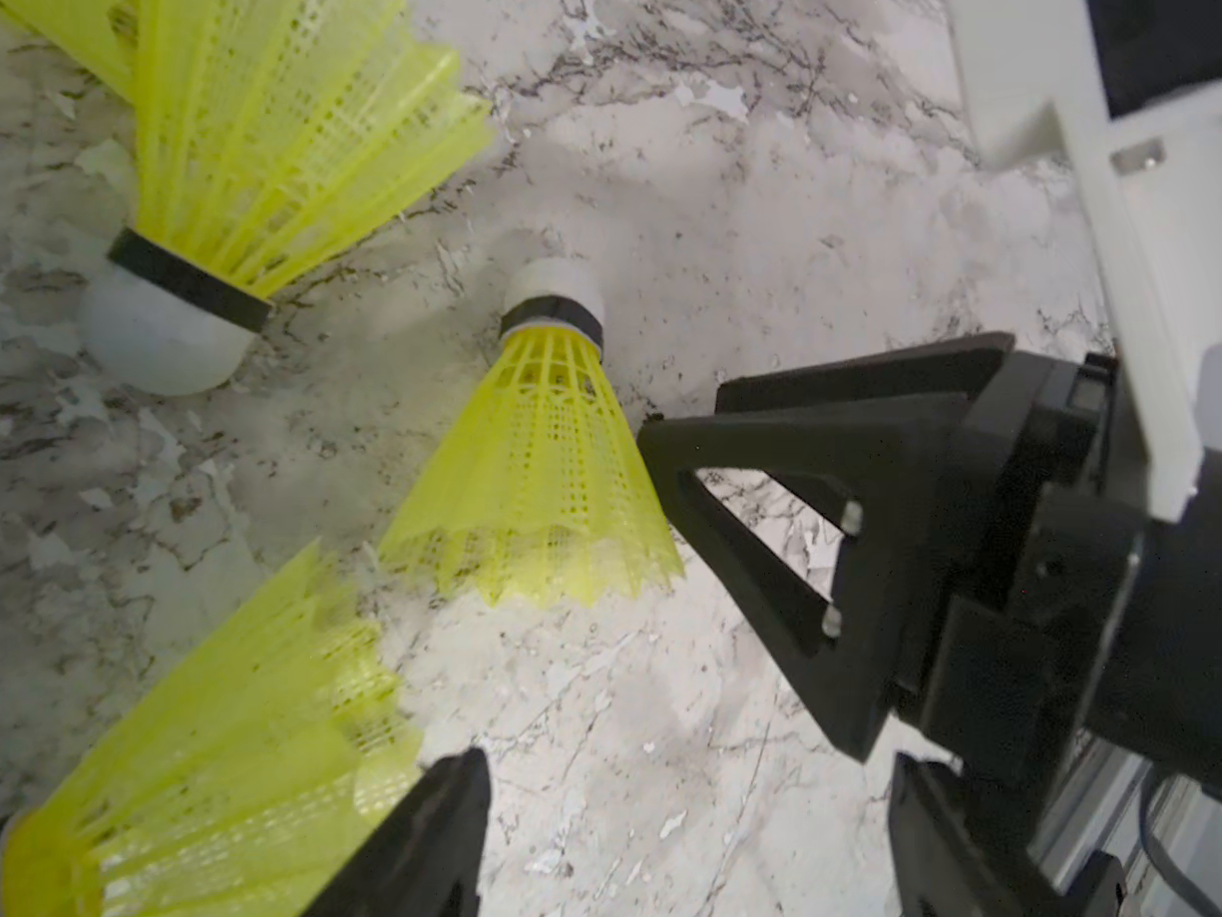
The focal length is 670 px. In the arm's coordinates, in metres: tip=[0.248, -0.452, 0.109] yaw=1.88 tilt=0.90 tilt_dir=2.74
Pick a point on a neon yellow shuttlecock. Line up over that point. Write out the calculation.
Neon yellow shuttlecock: pixel (306, 121)
Going straight down, the gripper lands at: (450, 674)
Offset right in the picture ≈ -0.047 m
Offset up in the picture ≈ 0.102 m
Picture right, in the arm's axes = (cos(yaw), sin(yaw)) = (cos(1.88), sin(1.88)) = (-0.304, 0.953)
Picture up, in the arm's axes = (-sin(yaw), cos(yaw)) = (-0.953, -0.304)
Move = offset right · picture right + offset up · picture up = -0.047 · (-0.304, 0.953) + 0.102 · (-0.953, -0.304) = (-0.083, -0.076) m
New position = tip + move = (0.248, -0.452) + (-0.083, -0.076) = (0.165, -0.528) m
Length of the move = √((-0.083)² + (-0.076)²) = 0.113 m
Lined up before moving (within 0.02 m)? 0.113 ≥ 0.02, so no
